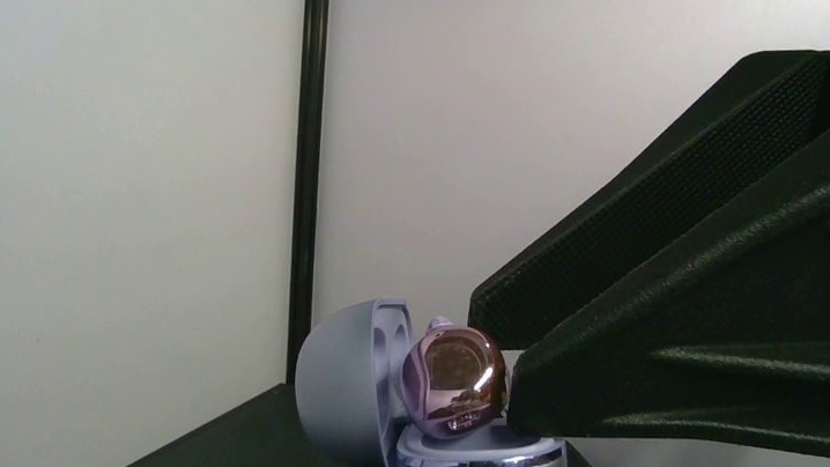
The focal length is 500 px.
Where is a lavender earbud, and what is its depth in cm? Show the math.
Position in the image: (454, 371)
Edge pixels: (434, 436), (475, 329)
Apparent span = sqrt((475 - 434)**2 + (436 - 329)**2) = 115 px
Real span ~ 1.8 cm
Distance from the camera = focal length * real span / apparent span = 500 * 1.8 / 115 = 7.8 cm
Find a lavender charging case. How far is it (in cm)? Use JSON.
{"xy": [360, 429], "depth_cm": 8.3}
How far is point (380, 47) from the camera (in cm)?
82.3
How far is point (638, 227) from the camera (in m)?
0.095
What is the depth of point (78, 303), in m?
0.575
